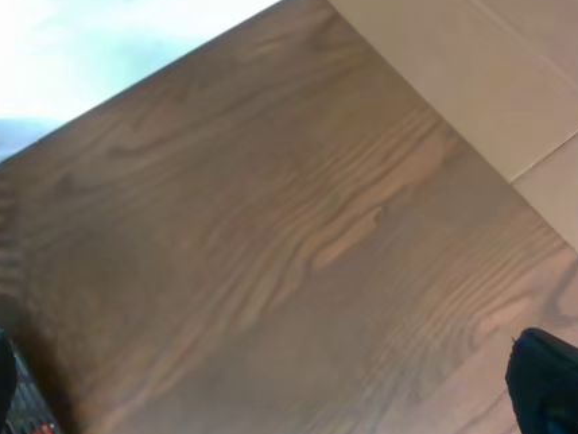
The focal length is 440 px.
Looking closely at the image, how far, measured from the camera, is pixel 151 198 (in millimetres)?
542

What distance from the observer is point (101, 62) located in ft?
1.72

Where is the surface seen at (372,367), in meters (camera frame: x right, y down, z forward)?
(0.093, 0.168, 0.497)

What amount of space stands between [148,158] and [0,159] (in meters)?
0.19

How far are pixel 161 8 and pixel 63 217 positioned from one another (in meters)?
0.28

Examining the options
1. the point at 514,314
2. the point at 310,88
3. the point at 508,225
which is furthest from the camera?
the point at 310,88

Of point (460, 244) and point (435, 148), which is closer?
point (460, 244)

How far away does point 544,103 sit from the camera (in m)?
0.47

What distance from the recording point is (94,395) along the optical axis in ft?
1.53

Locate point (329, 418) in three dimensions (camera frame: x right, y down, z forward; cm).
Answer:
(4.3, 21.8, 47.7)

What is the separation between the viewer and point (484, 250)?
55.1 centimetres

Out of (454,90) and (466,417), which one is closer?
(466,417)

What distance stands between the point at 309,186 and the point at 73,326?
1.068 feet

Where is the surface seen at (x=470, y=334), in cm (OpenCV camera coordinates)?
(21.0, 13.6, 51.6)

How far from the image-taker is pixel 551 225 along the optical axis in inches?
22.32

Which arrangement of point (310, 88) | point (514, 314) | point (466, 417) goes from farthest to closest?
point (310, 88)
point (514, 314)
point (466, 417)

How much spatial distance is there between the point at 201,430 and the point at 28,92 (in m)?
0.43

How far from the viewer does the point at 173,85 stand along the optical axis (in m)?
0.60

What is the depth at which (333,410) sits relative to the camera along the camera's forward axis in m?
0.48

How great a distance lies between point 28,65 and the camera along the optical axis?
0.46 m

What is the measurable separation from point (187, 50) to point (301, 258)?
33.6cm

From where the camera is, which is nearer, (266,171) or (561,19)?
(561,19)

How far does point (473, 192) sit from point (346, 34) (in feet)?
0.95
